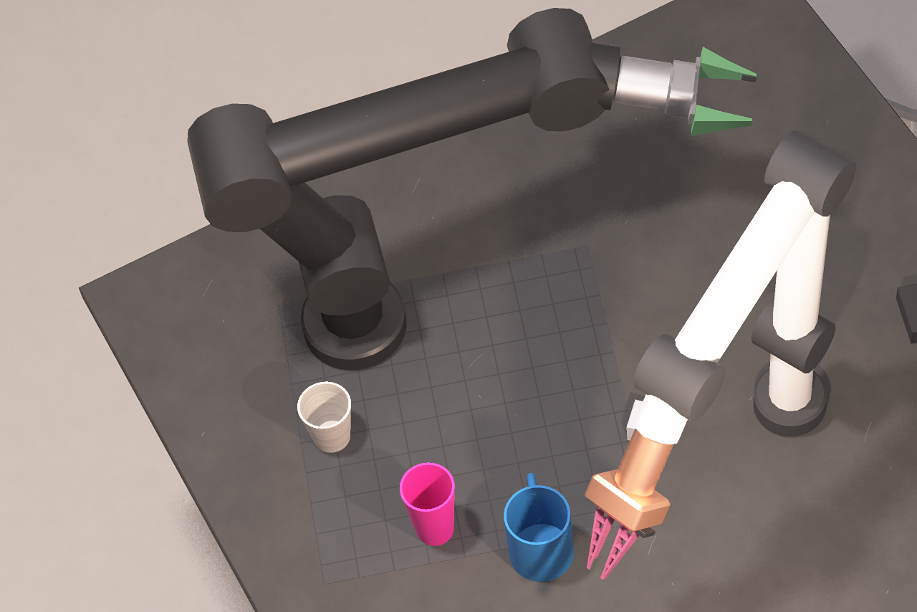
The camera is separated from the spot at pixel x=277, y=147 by 3.0 m.
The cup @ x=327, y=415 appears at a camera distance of 3.3 m.
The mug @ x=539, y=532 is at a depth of 3.2 m.
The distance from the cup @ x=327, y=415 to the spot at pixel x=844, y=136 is 0.8 m.
